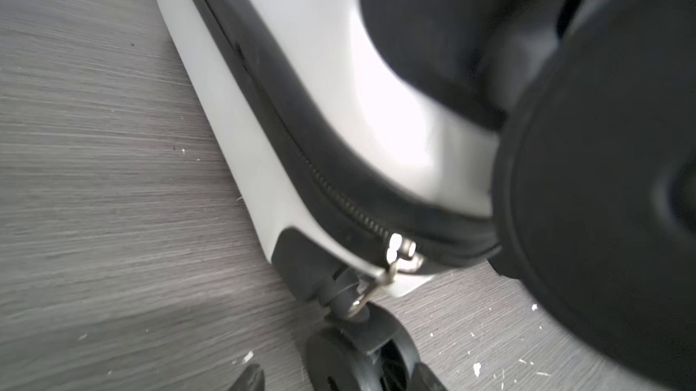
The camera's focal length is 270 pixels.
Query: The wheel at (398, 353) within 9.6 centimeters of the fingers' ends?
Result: Yes.
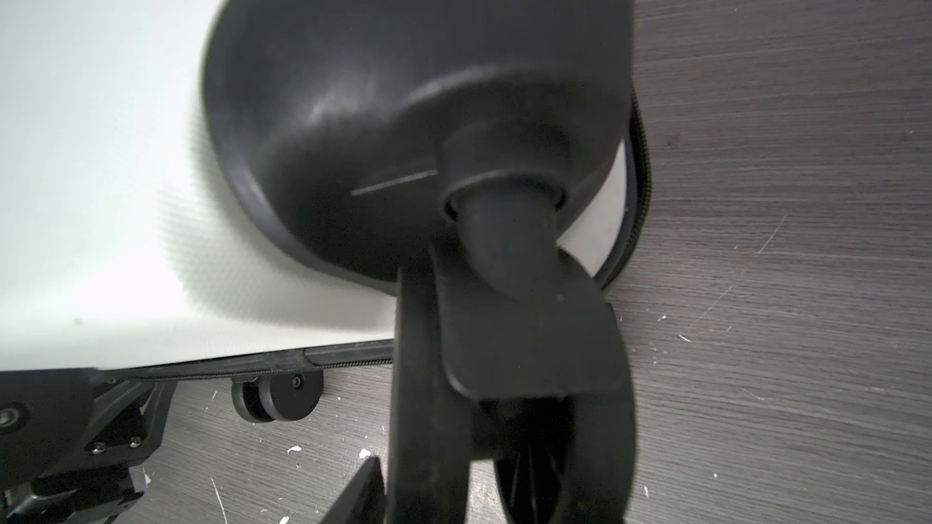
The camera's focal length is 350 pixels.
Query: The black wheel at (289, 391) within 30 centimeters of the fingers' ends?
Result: Yes.
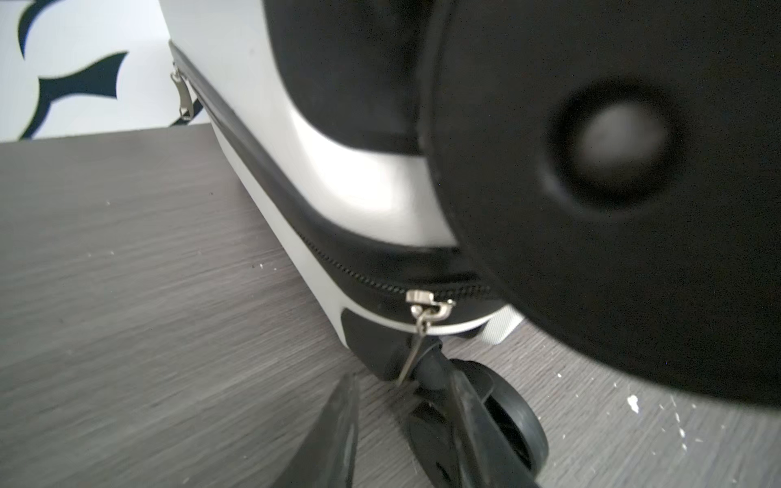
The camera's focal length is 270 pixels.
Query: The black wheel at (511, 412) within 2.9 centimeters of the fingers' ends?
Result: No.
